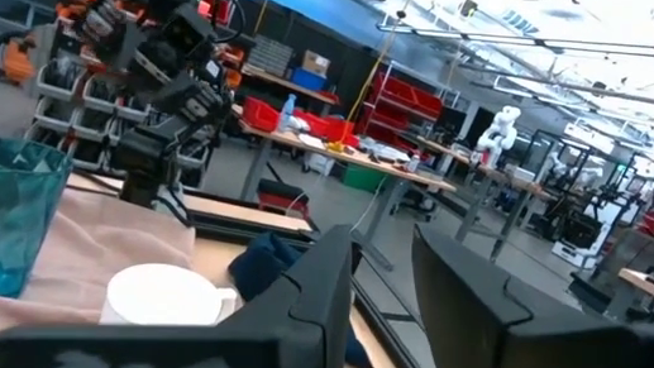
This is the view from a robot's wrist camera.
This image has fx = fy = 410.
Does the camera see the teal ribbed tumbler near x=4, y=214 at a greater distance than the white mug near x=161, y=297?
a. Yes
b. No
a
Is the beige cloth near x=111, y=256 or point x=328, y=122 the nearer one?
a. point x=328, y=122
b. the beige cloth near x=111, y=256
b
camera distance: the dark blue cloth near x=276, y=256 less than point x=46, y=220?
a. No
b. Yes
a
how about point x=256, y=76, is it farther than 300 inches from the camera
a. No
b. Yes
a
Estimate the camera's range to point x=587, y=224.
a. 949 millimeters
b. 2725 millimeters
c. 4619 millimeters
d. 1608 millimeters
c
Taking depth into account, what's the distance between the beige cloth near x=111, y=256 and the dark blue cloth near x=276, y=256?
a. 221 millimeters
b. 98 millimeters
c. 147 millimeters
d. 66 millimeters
a
